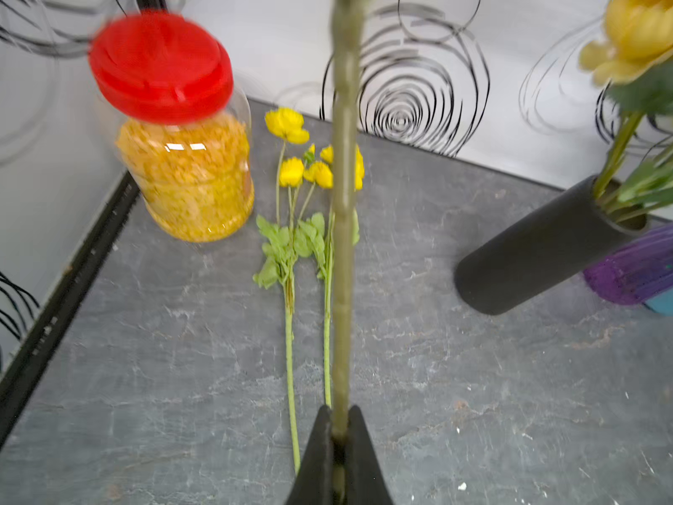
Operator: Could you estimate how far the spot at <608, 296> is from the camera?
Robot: 19.6 inches
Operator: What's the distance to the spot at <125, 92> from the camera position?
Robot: 8.7 inches
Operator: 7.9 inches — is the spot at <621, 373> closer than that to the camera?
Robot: no
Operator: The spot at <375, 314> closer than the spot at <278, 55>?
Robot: yes
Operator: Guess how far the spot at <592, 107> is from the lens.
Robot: 20.0 inches
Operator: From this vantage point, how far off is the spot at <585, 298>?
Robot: 19.5 inches
